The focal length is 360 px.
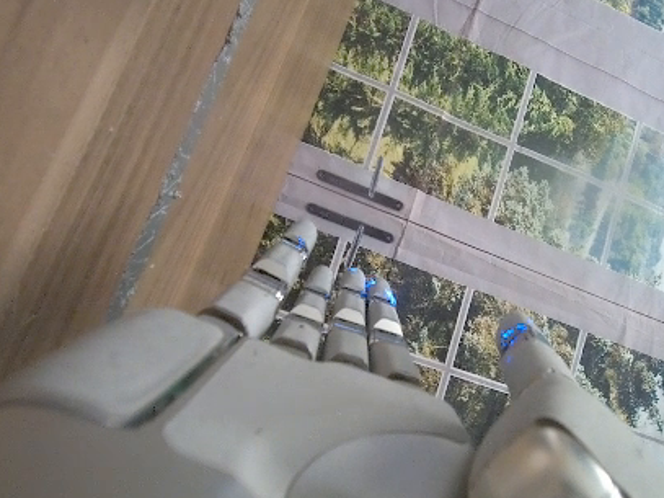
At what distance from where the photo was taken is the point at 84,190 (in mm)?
191

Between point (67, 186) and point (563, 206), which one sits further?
point (563, 206)

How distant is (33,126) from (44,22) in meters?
0.033

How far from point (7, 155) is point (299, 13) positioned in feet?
0.941

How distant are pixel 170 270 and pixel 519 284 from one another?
0.450 meters

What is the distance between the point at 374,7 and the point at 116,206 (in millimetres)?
491

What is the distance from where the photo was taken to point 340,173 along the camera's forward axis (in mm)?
527

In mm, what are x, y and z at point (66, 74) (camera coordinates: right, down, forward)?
(-95, -59, 163)

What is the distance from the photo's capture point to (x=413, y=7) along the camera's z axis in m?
0.556

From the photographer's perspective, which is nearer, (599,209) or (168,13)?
(168,13)

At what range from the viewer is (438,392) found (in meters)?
0.493

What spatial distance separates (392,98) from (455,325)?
1.048ft

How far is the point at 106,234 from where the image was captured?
21.6 cm

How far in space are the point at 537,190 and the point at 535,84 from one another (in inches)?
6.09

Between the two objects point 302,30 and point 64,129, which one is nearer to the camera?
point 64,129

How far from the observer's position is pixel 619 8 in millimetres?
543

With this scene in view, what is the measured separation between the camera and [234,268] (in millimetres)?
446

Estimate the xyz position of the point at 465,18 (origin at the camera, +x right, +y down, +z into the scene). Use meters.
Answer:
(0.206, -0.324, 0.552)

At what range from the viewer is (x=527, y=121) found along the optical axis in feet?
1.741

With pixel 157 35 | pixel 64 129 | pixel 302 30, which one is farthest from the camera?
pixel 302 30

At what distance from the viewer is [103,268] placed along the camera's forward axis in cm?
22.3

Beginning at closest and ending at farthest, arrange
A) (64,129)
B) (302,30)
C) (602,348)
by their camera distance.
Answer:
(64,129)
(302,30)
(602,348)

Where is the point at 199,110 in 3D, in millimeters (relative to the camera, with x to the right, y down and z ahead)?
(-80, -80, 260)
